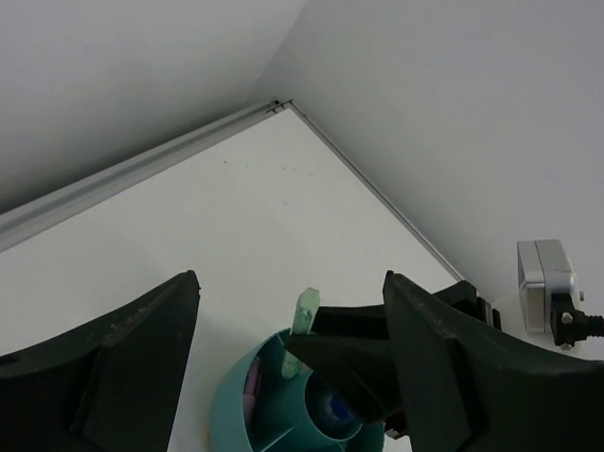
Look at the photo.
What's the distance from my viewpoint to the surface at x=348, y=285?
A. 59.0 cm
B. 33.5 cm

A

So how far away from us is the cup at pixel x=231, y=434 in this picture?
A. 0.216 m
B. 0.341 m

B

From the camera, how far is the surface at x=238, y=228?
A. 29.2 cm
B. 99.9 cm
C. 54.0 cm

C

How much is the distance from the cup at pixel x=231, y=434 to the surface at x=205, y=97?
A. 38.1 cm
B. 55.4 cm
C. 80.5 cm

B

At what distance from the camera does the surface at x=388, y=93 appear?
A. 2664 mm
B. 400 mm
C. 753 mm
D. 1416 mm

C

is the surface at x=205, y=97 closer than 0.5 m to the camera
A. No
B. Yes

A

